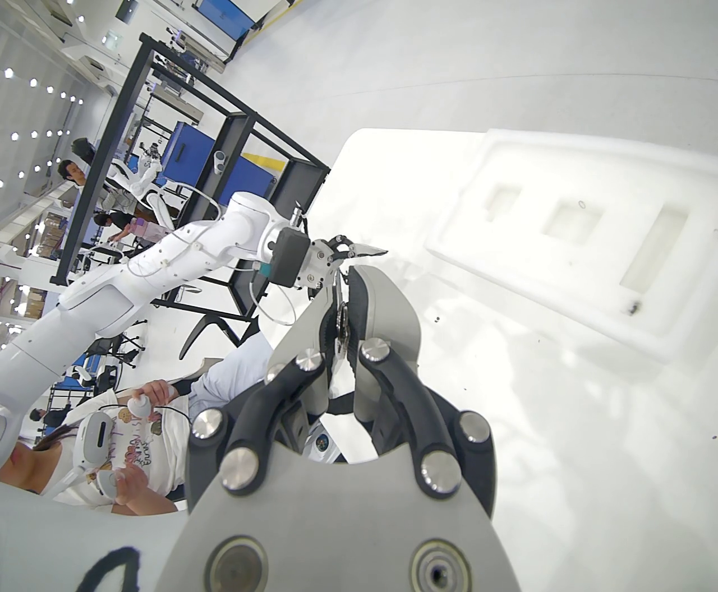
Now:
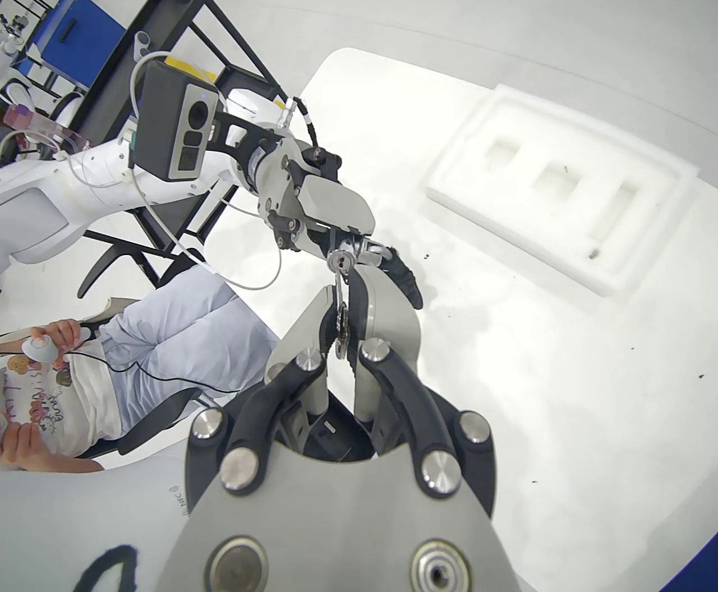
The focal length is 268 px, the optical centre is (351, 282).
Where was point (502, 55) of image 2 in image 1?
[545, 79]
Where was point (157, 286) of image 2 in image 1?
[237, 347]
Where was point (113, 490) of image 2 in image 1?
[143, 533]
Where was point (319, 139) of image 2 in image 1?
[341, 214]
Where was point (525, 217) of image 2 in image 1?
[537, 269]
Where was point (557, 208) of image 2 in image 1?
[577, 253]
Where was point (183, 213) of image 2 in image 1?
[259, 283]
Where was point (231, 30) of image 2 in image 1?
[280, 135]
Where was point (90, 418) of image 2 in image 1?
[171, 465]
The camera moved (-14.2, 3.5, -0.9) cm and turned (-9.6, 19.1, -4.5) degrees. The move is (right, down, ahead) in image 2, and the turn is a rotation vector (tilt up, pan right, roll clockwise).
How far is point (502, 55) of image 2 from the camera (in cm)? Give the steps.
Match in image 1: (545, 79)
Lens distortion: too large to triangulate
Depth by eye: about 103.4 cm
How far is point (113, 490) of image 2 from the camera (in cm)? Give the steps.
Match in image 1: (143, 533)
Lens distortion: too large to triangulate
Depth by eye: about 27.8 cm
